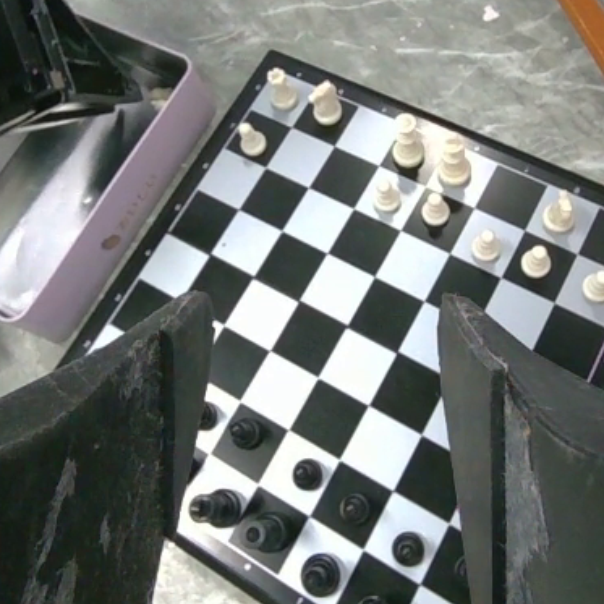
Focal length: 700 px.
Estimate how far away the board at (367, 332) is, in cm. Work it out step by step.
True span ≈ 28.2 cm
Edges: (213, 567), (494, 141)
Apparent span = √((494 - 213)² + (567 - 141)²) = 510 px
Distance = focal length · true span / apparent span = 700 · 28.2 / 510 = 38.7 cm
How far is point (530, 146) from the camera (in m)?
0.439
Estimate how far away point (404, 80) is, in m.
0.469
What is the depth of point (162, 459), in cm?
11.0
